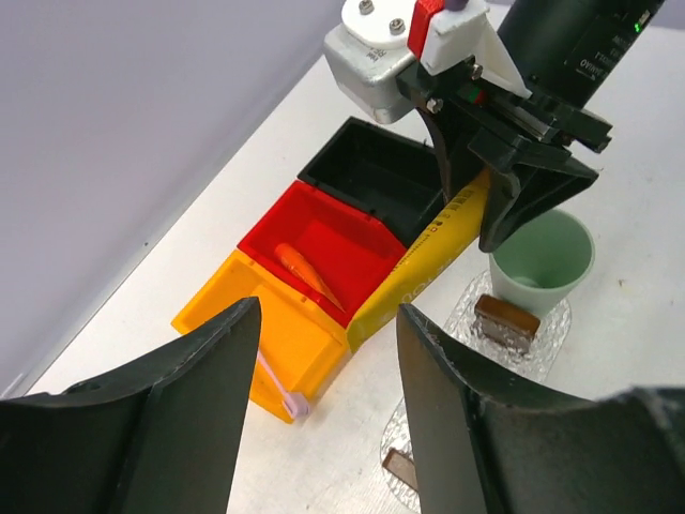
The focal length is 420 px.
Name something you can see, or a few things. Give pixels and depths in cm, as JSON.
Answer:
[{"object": "red bin", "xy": [348, 231], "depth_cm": 56.0}, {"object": "orange toothpaste", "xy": [310, 273], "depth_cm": 50.1}, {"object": "orange bin", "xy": [223, 290], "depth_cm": 52.7}]

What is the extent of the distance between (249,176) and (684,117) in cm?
61.1

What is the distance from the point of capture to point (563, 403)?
2.53 inches

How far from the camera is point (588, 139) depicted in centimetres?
20.9

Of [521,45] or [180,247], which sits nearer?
[521,45]

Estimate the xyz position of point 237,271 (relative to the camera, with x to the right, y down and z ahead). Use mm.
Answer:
(-130, 12, 531)

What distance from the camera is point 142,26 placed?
552 mm

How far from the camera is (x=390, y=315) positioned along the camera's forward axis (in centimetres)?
23.9

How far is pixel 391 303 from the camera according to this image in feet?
0.78

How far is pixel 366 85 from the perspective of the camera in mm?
152

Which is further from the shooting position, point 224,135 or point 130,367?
point 224,135

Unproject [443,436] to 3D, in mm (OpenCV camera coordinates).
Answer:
(19, 33, 79)

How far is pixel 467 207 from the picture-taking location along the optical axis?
259 millimetres

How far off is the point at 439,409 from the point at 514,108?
14.3cm

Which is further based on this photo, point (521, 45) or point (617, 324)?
point (617, 324)

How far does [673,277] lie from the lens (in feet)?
1.48

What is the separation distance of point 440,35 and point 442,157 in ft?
0.43

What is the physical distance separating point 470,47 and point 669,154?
0.53 meters
